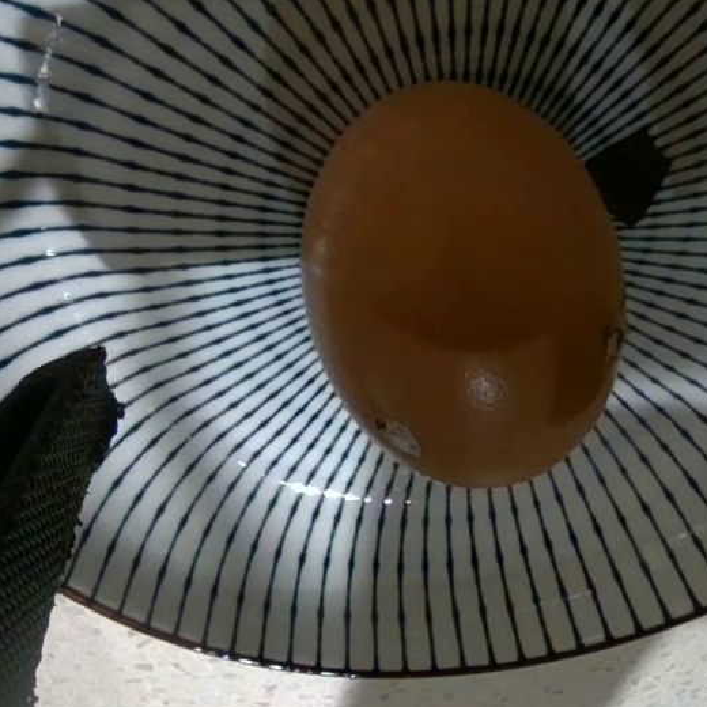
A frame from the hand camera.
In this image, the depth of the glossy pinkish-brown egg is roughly 4 in.
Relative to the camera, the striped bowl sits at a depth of 5 in.
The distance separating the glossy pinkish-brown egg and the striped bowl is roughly 3 in.
